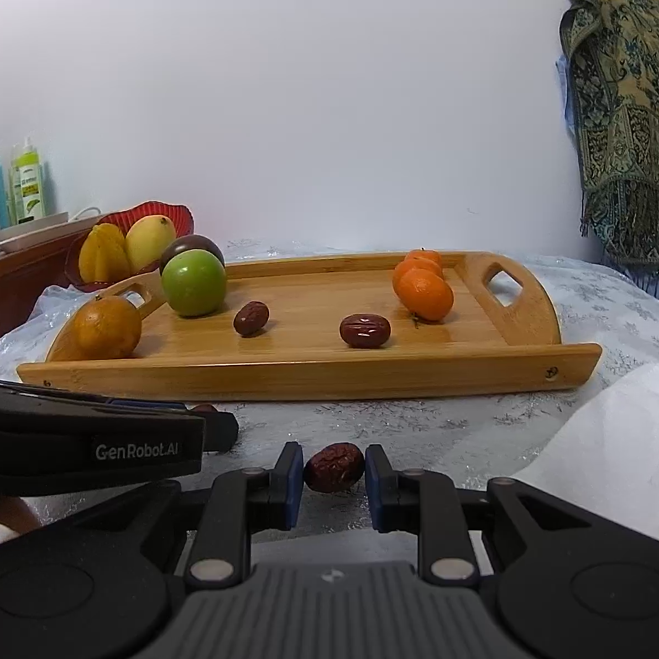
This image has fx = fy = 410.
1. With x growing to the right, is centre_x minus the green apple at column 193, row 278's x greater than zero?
yes
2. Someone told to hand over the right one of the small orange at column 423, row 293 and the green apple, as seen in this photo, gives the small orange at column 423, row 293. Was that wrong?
no
